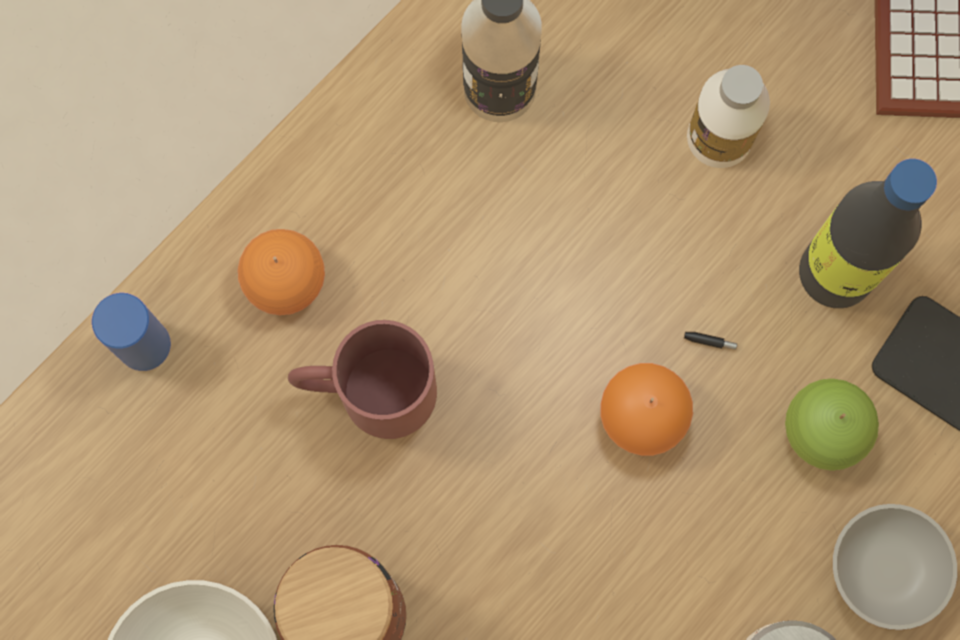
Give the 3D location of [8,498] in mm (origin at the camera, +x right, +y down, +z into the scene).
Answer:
(-359, 136, 1226)

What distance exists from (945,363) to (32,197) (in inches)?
48.12

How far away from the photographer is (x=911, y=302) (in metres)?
1.253

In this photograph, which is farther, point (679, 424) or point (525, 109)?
point (525, 109)

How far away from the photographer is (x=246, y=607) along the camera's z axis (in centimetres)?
117.2

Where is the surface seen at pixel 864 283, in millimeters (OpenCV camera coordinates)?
(282, -27, 1181)

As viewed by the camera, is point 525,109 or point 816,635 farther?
point 525,109

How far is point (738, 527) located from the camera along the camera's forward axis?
122.0 cm

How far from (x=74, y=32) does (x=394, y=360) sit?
3.365 feet

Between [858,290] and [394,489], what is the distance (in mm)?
380

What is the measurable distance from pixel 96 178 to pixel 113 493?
883mm

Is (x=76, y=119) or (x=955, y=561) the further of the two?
(x=76, y=119)

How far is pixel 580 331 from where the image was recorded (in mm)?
1255

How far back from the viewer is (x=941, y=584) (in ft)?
3.911

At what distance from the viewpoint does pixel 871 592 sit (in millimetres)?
1205

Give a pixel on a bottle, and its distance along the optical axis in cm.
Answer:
(500, 57), 116.9 cm

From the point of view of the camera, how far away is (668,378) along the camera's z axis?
46.79 inches

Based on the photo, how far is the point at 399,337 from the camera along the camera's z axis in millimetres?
1200
